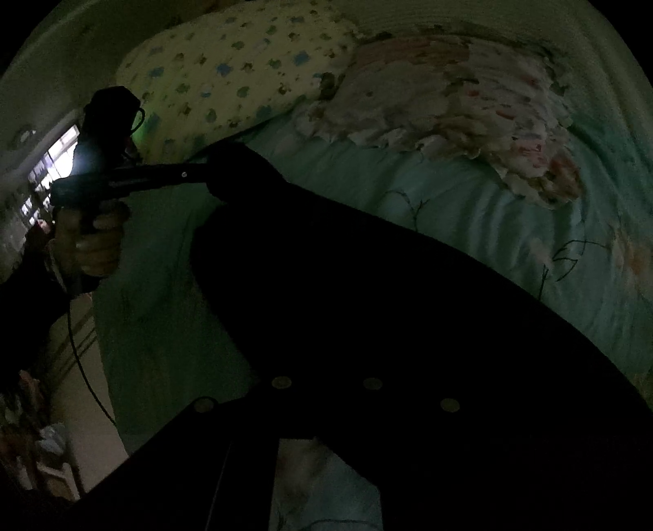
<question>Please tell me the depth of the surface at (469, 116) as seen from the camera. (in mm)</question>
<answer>237 mm from the camera.</answer>
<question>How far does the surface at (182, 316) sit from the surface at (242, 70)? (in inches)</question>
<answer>Estimated: 17.2 in.</answer>
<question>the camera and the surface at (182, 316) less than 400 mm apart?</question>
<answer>Yes.</answer>
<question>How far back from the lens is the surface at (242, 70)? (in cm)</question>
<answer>Depth: 34.3 cm.</answer>
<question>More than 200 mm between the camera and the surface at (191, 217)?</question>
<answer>Yes.</answer>
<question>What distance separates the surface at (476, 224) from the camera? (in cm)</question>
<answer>The camera is 20.3 cm from the surface at (476, 224).</answer>
